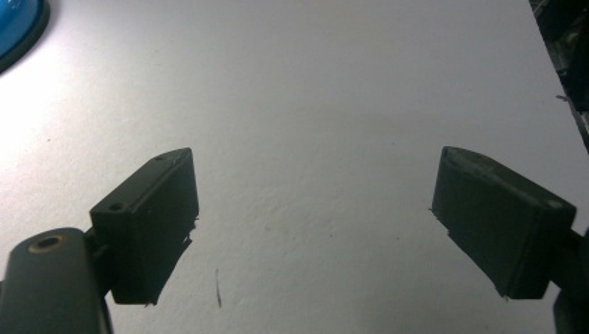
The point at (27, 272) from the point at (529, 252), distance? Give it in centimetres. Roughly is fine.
10 centimetres.

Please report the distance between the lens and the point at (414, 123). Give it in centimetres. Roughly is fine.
16 centimetres.

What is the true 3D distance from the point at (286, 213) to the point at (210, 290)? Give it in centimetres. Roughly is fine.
4 centimetres.

